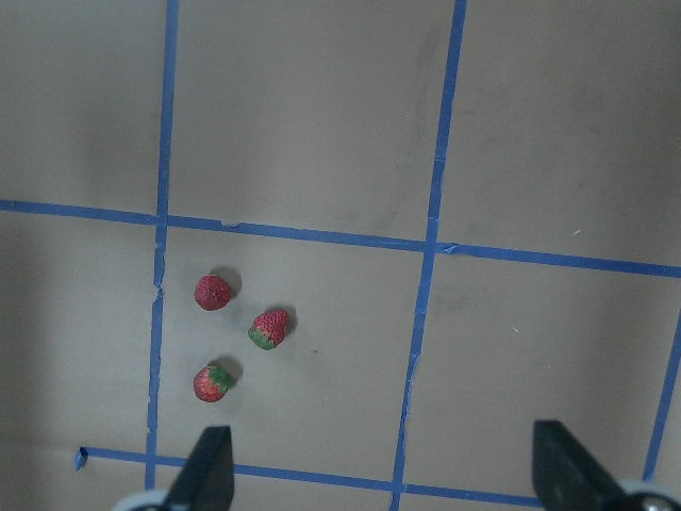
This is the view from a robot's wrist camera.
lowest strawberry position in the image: [214, 381]
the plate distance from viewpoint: not in frame
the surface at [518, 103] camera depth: 16.4 inches
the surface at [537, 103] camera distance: 16.4 inches
